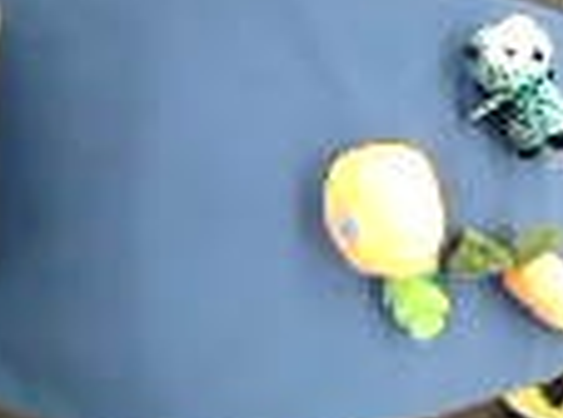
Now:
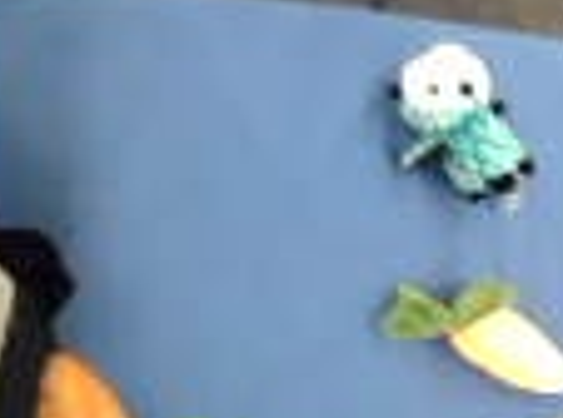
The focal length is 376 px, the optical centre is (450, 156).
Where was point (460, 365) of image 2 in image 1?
[509, 303]
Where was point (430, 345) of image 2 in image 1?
[482, 284]
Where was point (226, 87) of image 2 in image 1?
[313, 26]
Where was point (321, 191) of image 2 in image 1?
[398, 135]
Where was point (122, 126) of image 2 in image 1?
[201, 54]
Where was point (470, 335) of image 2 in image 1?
[522, 276]
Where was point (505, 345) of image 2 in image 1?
[548, 287]
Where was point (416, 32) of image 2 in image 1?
[489, 0]
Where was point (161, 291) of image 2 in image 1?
[237, 225]
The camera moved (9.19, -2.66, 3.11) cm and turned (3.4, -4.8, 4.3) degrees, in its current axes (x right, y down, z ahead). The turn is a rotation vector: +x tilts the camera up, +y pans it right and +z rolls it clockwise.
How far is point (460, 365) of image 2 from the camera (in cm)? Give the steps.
Match in image 1: (509, 303)
Lens distortion: too large to triangulate
Depth by eye: about 33.3 cm
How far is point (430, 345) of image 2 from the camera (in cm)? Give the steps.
Match in image 1: (482, 284)
Lens distortion: too large to triangulate
Depth by eye: about 32.6 cm
